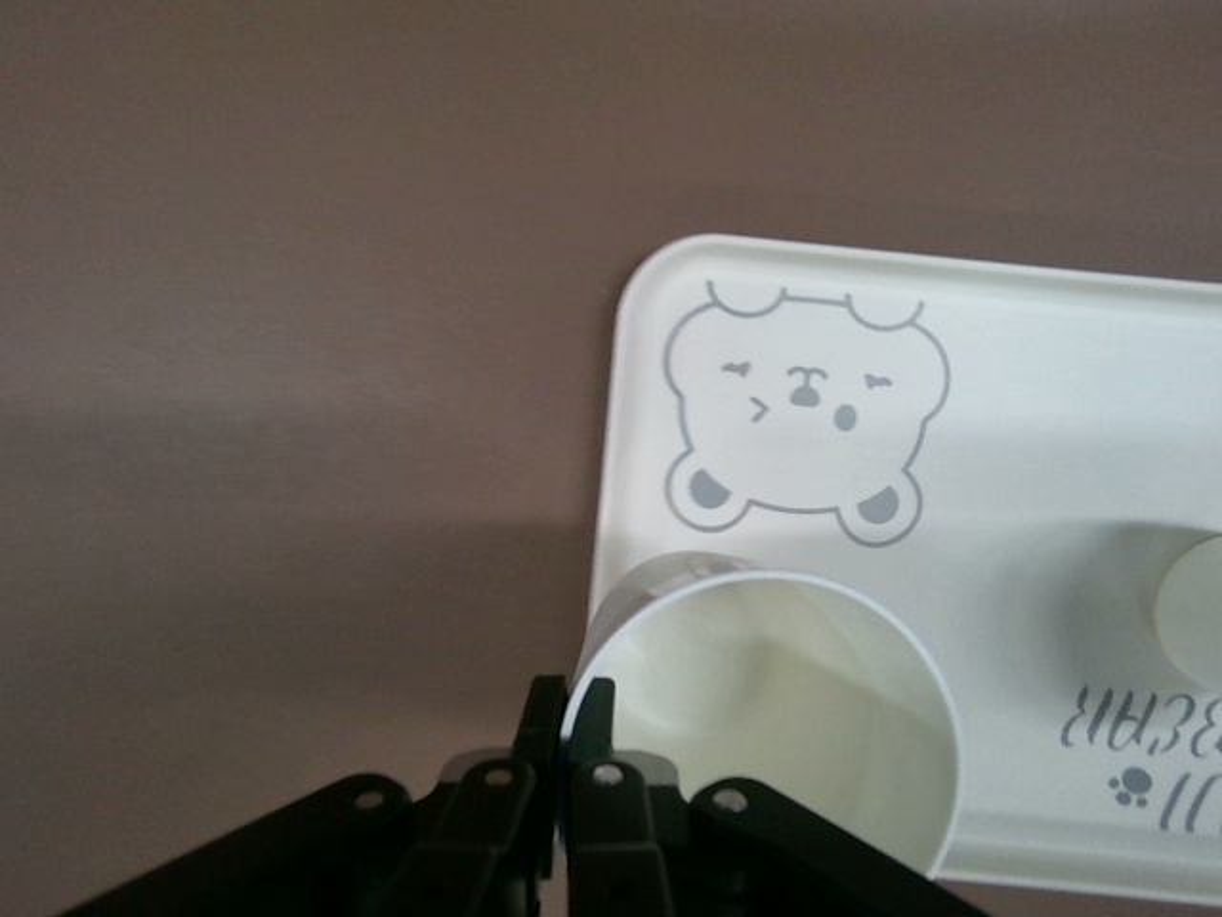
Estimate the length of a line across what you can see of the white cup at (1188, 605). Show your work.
Physical size ≈ 4.5 cm
Edge pixels: (1188, 551), (1188, 675)
Size in pixels = 675 - 551 = 124 px
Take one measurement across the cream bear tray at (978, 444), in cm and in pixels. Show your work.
Physical size ≈ 20.7 cm
Edge pixels: (599, 534), (1155, 588)
Size in pixels = √((1155 - 599)² + (588 - 534)²) = 559 px
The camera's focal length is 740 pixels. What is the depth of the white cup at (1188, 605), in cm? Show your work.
Distance = focal length · physical size / size in pixels = 740 · 4.5 / 124 = 26.9 cm
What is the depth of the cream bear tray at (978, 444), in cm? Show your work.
Distance = focal length · physical size / size in pixels = 740 · 20.7 / 559 = 27.4 cm
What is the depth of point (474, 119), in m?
0.266
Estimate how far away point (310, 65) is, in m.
0.266
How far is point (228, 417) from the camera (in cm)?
27.2
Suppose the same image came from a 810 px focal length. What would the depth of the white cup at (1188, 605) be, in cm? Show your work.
Distance = focal length · physical size / size in pixels = 810 · 4.5 / 124 = 29.4 cm
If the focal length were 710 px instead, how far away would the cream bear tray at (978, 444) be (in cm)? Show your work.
Distance = focal length · physical size / size in pixels = 710 · 20.7 / 559 = 26.3 cm
